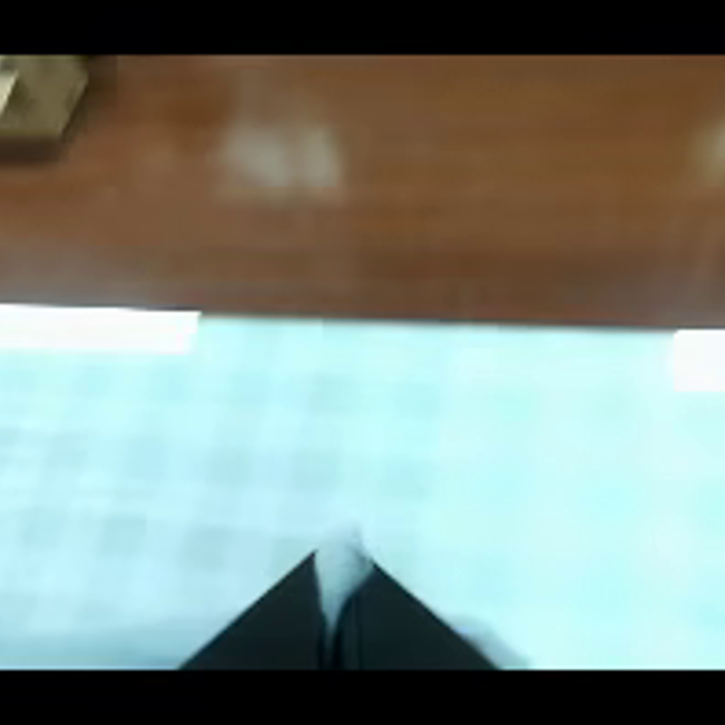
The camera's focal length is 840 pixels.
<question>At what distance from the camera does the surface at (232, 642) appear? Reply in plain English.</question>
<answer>The distance between the camera and the surface at (232, 642) comes out to 0.137 metres.</answer>
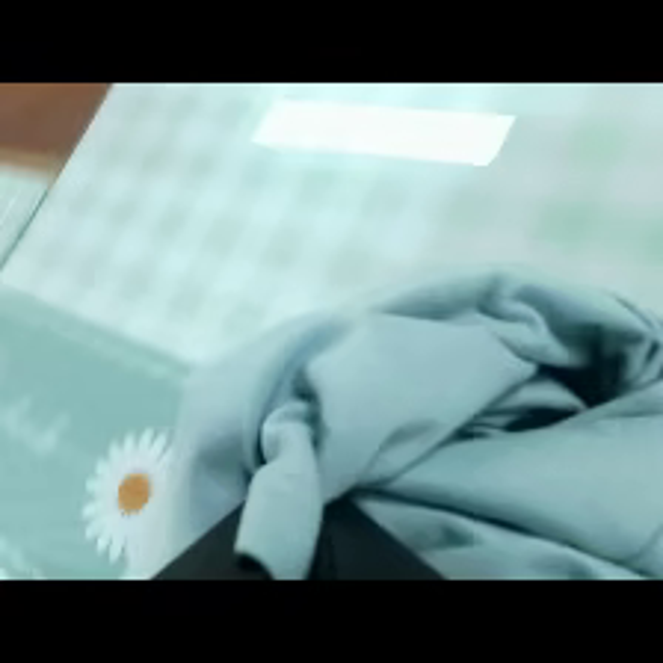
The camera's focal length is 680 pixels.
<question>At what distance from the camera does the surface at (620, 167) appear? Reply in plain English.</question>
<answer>The distance between the camera and the surface at (620, 167) comes out to 0.501 metres.</answer>
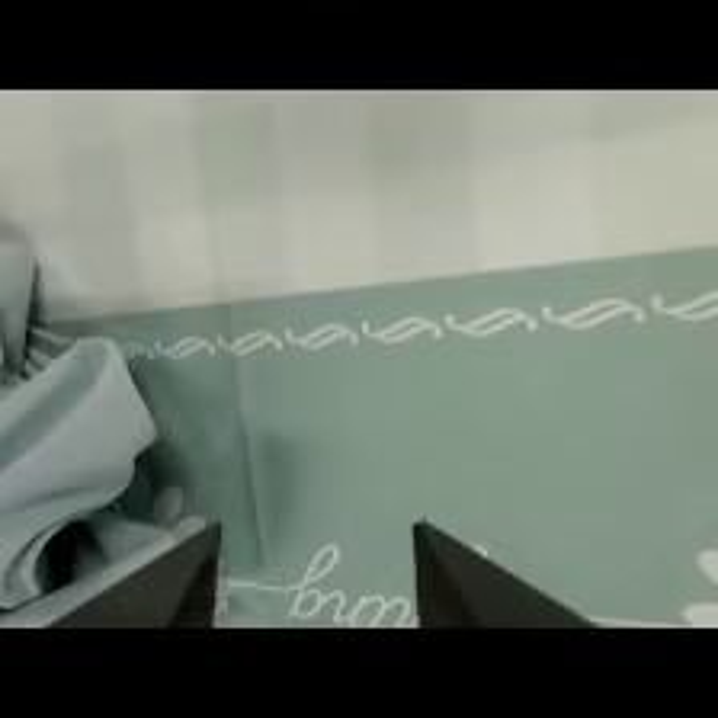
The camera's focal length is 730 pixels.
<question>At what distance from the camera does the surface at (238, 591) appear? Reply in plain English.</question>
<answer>The distance between the camera and the surface at (238, 591) comes out to 0.343 metres.</answer>
